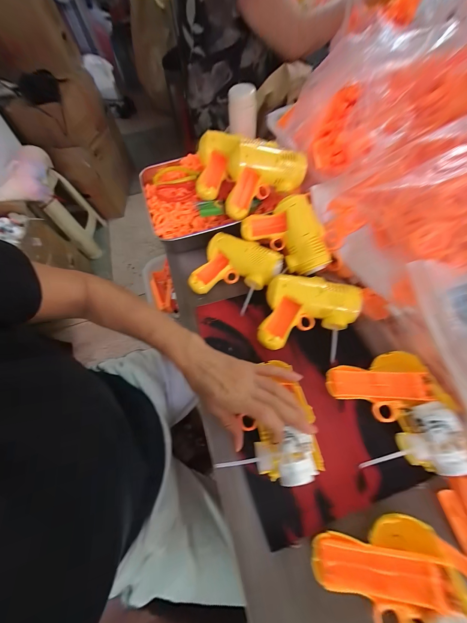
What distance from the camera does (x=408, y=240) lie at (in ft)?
1.000

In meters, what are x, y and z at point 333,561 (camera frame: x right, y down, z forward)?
(0.102, 0.256, 0.230)

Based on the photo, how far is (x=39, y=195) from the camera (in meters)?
1.051

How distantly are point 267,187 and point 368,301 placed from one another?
10.19 inches

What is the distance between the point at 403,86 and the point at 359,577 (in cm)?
61.4

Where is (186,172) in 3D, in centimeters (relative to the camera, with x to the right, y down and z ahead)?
(-9.7, -28.3, 45.8)

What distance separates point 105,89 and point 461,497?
7.772 ft

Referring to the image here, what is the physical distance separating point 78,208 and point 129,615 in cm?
172.9

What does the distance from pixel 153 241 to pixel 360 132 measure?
1.285 metres

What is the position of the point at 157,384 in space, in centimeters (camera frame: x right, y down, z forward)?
(-15.0, 14.4, 44.5)

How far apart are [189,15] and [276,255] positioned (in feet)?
3.177

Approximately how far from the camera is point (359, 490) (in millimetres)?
265

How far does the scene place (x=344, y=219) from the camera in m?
0.373

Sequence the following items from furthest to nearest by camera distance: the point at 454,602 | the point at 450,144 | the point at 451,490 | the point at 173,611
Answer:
the point at 173,611 → the point at 450,144 → the point at 451,490 → the point at 454,602

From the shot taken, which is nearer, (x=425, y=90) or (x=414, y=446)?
(x=414, y=446)

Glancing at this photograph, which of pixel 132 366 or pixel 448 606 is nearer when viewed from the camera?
pixel 448 606

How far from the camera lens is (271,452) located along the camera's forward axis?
264 millimetres

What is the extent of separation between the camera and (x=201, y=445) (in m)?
0.478

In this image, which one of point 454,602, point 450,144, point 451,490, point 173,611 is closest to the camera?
point 454,602

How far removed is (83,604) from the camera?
8.51 inches

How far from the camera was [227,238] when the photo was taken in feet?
1.269

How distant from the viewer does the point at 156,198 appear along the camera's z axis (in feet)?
1.477

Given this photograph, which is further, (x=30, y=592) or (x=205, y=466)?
(x=205, y=466)
